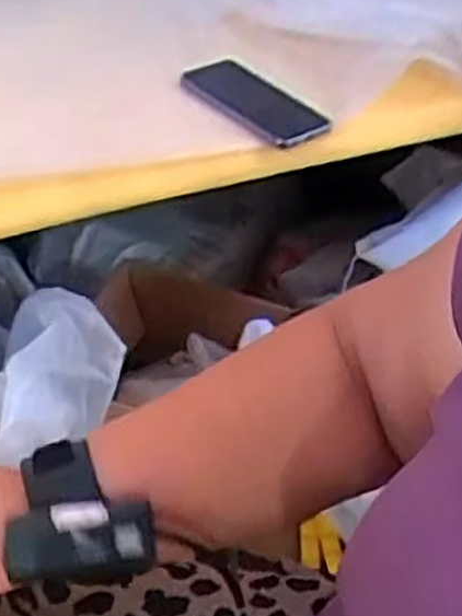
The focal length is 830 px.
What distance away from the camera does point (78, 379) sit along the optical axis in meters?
0.69

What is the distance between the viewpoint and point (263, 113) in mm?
863

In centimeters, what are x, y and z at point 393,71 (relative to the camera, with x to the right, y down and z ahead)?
(16.6, -24.1, 88.0)

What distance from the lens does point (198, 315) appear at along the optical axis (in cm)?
123.6

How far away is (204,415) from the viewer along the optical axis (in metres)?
0.42

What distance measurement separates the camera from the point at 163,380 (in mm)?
1102

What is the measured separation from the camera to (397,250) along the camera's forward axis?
42.62 inches

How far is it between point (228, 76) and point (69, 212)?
10.55 inches

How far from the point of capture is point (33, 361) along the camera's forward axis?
0.66m

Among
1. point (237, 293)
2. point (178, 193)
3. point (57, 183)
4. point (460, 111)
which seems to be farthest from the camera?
point (237, 293)

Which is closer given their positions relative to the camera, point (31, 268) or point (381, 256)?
point (381, 256)

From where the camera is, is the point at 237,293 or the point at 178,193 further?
the point at 237,293

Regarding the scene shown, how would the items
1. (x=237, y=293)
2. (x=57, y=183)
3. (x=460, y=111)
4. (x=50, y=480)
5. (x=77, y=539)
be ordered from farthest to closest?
(x=237, y=293), (x=460, y=111), (x=57, y=183), (x=50, y=480), (x=77, y=539)

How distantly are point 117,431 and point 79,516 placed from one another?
6.3 cm

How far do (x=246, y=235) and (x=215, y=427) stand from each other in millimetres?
910

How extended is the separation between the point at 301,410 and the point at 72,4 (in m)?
0.90

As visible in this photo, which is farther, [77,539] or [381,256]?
[381,256]

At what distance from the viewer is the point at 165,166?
79.1cm

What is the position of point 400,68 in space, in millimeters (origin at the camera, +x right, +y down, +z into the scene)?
(173, -245, 883)

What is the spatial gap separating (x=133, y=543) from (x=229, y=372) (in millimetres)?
105

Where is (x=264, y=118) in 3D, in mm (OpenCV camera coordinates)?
(33, -190, 855)

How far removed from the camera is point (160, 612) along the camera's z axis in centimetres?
53.4

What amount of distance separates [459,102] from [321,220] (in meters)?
0.43
